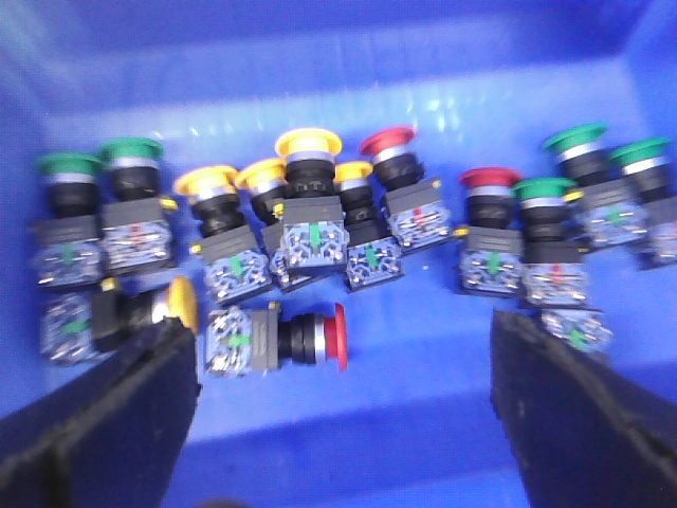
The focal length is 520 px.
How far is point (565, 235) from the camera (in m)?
0.309
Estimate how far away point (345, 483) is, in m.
0.295
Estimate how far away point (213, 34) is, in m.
0.350
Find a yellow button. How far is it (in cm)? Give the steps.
Position in the image: (299, 140)
Edges: (276, 142), (340, 141)
Size in the image = sqrt((340 - 276)^2 + (142 - 141)^2) = 64 px
Real size: about 3.6 cm
Depth = focal length * real size / size in the image = 520 * 3.6 / 64 = 29.2 cm
